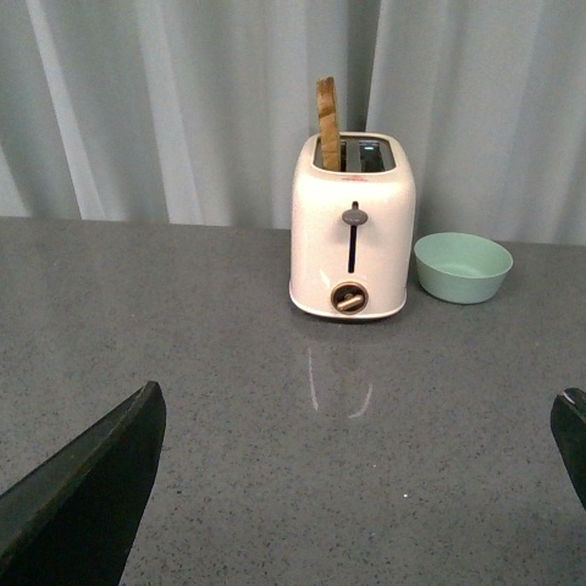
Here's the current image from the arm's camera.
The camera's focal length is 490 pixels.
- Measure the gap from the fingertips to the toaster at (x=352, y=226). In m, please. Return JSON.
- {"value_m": 0.383}
